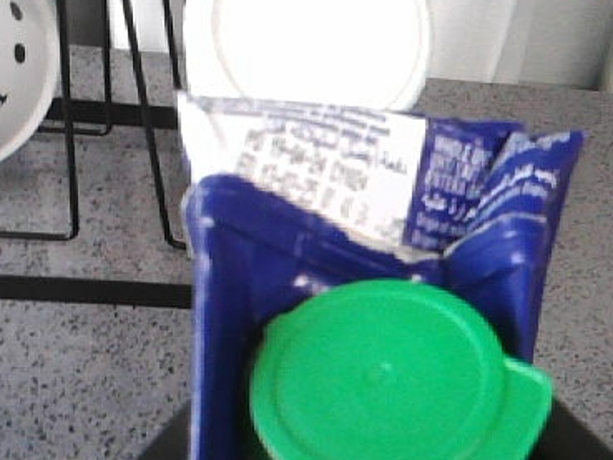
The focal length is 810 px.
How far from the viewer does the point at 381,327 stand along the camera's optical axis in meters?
0.088

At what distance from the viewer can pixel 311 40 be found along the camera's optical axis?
24.1 cm

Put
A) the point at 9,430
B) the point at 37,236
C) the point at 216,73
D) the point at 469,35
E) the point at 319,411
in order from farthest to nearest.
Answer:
1. the point at 469,35
2. the point at 37,236
3. the point at 9,430
4. the point at 216,73
5. the point at 319,411

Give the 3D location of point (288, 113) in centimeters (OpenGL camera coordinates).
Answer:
(-0.2, 1.4, -9.8)

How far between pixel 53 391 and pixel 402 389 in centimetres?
26.4

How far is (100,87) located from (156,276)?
0.143 meters

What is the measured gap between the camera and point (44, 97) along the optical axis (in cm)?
30.1

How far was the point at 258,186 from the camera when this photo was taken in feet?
0.310

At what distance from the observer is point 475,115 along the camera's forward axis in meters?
0.493

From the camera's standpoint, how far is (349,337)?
8.8 centimetres

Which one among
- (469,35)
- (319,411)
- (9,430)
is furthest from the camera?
(469,35)

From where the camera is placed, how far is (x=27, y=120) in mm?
298

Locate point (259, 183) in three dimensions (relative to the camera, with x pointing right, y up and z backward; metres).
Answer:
(-0.005, 0.005, -0.096)

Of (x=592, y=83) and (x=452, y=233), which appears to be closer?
(x=452, y=233)

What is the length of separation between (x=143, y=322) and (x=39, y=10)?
0.421ft

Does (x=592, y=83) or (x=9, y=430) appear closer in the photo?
(x=9, y=430)

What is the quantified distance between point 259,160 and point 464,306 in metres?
0.030

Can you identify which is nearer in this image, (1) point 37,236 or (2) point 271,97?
(2) point 271,97

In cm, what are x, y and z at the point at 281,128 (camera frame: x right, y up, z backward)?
(-0.3, 1.2, -9.8)

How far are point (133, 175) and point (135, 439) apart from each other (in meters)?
0.146

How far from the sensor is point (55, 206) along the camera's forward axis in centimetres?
39.0

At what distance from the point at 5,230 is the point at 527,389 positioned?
330 millimetres

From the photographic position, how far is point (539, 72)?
495 millimetres
